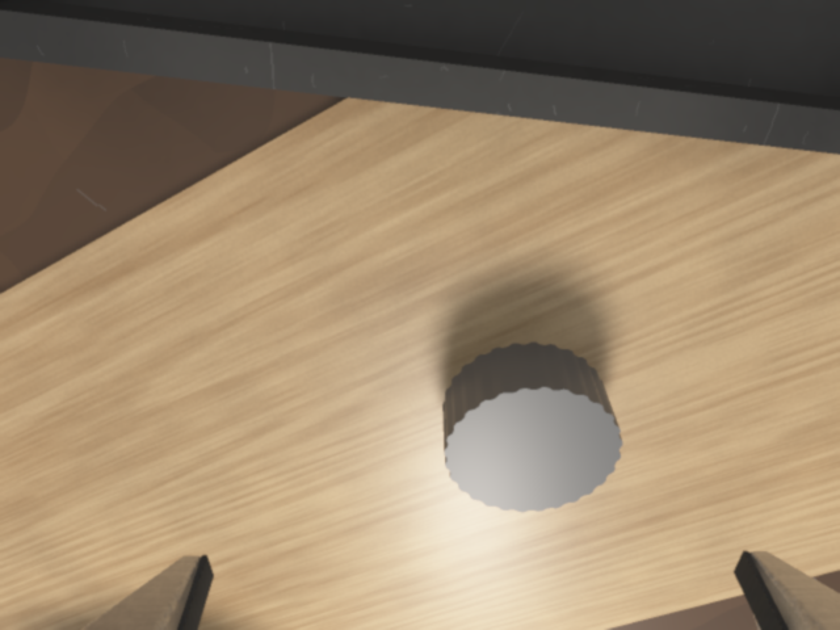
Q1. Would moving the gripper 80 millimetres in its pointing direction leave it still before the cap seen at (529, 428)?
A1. no

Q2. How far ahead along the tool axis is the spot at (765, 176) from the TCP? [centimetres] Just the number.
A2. 5.3

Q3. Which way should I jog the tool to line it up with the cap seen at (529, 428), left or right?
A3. right

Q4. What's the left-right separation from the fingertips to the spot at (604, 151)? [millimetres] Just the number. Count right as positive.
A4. 28

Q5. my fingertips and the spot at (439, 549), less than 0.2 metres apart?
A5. yes

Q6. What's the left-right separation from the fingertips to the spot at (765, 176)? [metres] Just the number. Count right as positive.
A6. 0.064

